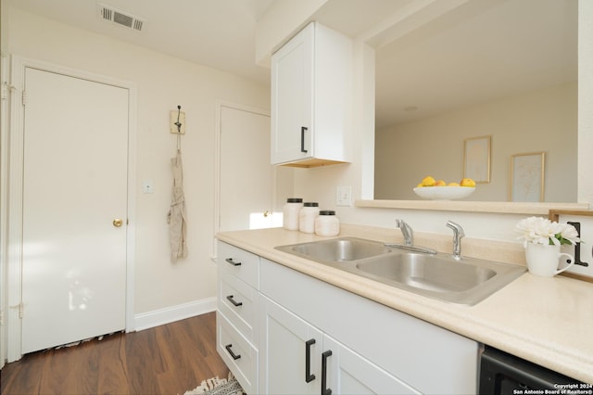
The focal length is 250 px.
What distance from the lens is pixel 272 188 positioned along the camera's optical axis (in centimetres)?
288

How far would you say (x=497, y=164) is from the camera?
10.9 ft

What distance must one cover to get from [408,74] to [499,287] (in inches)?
102

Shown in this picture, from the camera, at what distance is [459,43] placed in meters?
2.10

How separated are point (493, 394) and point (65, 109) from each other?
2.68 m

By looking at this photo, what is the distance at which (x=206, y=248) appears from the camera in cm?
246

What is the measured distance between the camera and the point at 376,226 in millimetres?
1394

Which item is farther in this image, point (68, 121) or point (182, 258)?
point (182, 258)

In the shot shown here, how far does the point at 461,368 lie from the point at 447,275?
0.54 metres

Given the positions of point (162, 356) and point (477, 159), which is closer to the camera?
point (162, 356)

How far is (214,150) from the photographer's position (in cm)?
249

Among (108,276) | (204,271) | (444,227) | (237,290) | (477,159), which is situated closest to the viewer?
(444,227)

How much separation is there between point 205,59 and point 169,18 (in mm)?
531

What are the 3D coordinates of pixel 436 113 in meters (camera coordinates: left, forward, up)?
(-2.18, 3.91, 1.30)

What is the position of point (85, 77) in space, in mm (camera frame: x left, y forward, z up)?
(1601, 1914, 911)

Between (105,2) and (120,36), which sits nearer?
(105,2)

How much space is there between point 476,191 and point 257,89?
326 cm

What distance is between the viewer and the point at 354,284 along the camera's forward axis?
696 mm

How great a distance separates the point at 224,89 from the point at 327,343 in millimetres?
2505

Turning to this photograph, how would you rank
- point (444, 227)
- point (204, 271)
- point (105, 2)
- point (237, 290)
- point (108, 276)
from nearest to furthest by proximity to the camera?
point (444, 227) < point (237, 290) < point (105, 2) < point (108, 276) < point (204, 271)

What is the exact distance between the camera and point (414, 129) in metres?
4.35

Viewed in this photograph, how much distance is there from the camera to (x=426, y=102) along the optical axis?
344 cm

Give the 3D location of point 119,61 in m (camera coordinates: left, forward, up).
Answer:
(1.44, 2.06, 1.11)
